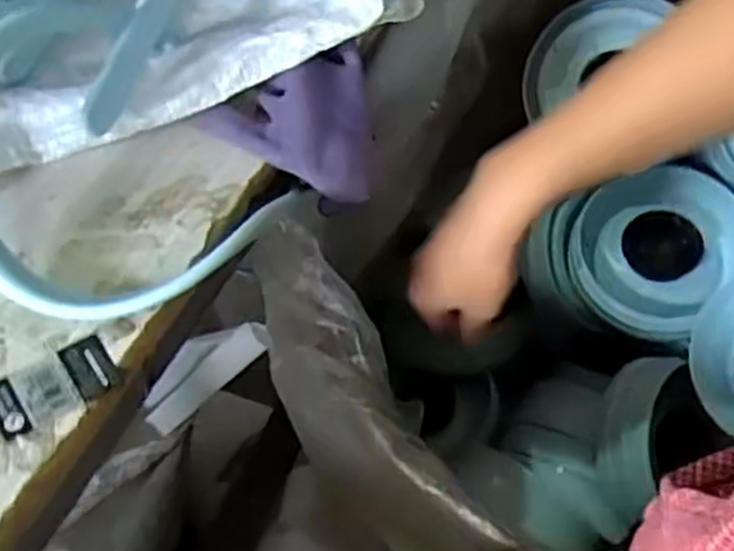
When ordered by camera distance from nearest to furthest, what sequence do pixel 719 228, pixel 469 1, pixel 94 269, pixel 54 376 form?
pixel 54 376 < pixel 94 269 < pixel 469 1 < pixel 719 228

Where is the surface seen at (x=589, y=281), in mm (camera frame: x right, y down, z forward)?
(205, 5, 757)

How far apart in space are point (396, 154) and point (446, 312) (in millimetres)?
248

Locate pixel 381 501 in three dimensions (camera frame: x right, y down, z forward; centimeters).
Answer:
(0.9, 14.8, 53.4)

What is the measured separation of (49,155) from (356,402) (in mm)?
232

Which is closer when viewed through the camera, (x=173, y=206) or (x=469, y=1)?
(x=173, y=206)

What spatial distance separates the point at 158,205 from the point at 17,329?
9.9 cm

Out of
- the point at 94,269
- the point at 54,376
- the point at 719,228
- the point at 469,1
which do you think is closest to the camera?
the point at 54,376

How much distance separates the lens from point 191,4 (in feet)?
1.780

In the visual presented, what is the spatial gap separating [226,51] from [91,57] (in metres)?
0.096

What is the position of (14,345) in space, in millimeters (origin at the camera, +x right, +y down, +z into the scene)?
(-162, 32, 369)

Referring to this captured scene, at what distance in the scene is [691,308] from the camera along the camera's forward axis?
738 mm

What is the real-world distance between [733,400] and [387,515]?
324mm

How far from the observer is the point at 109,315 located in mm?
368

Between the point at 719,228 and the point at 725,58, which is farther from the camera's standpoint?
the point at 719,228

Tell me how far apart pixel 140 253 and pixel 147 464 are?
1.073ft

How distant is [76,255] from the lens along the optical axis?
0.404 metres

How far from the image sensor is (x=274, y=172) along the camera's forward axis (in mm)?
461

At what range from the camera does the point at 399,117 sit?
71.9 centimetres

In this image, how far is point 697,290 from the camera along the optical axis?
29.17 inches

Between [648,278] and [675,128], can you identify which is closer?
[675,128]

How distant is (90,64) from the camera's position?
504mm

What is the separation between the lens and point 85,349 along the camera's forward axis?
37.0 cm
